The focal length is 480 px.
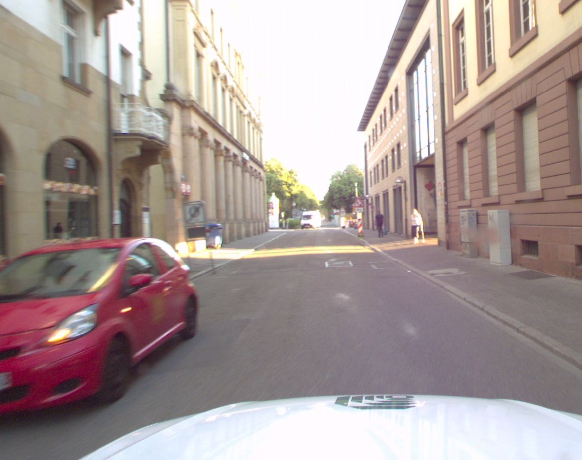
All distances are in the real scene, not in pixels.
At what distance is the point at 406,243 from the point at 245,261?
27.9 feet

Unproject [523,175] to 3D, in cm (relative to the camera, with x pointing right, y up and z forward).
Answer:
(605, 138, 1170)

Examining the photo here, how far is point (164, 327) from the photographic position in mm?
6031

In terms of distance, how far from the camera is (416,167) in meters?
26.7

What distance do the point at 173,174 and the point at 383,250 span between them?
33.4ft

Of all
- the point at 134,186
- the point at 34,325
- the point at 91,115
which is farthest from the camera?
the point at 134,186

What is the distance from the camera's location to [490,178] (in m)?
14.3

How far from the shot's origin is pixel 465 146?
1659cm

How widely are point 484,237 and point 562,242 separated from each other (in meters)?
4.91

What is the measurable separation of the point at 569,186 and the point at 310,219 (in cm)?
5902

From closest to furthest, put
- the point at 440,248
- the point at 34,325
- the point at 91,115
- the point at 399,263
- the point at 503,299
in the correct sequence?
the point at 34,325 → the point at 503,299 → the point at 91,115 → the point at 399,263 → the point at 440,248

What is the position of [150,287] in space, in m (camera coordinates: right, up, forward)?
(-1.50, -0.62, 5.73)

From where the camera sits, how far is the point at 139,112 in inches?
631

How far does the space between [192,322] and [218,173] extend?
83.5 feet

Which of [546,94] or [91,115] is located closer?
[546,94]

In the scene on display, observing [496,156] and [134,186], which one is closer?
[496,156]

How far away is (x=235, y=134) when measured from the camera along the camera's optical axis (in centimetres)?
3808

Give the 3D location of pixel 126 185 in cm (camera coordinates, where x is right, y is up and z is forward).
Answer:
(-534, 150, 1729)

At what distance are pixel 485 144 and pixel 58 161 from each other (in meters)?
13.0

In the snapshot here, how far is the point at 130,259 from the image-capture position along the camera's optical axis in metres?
5.60

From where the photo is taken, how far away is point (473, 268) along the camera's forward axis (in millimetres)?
12091

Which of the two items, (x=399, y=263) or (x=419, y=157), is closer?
(x=399, y=263)

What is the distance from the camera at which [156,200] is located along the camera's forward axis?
2453 centimetres
